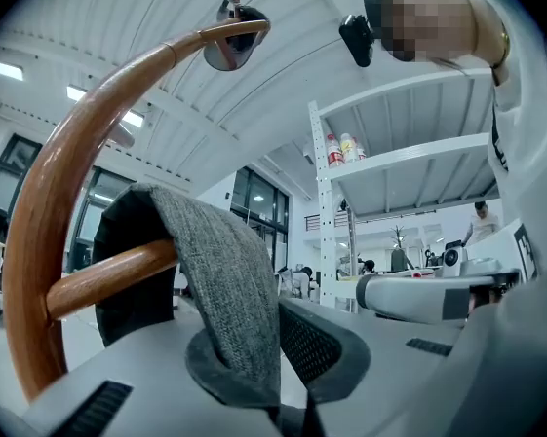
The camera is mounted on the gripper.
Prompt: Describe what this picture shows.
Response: A wide-angle view of a large indoor room shows gripper jaws at a piece of cloth draped over a curved wooden frame, with a shelving unit and people in the background.

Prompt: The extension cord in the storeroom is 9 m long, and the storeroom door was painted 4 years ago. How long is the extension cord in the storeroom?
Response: 9 m

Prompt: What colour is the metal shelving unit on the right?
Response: White

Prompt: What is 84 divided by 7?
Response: 12

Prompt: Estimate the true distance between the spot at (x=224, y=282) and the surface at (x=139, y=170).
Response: 3.83 m

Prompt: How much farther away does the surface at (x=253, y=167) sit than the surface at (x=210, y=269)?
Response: 5.09 m

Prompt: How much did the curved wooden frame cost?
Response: Can't tell from the photo

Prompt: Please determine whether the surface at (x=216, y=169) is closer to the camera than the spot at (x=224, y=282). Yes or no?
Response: No

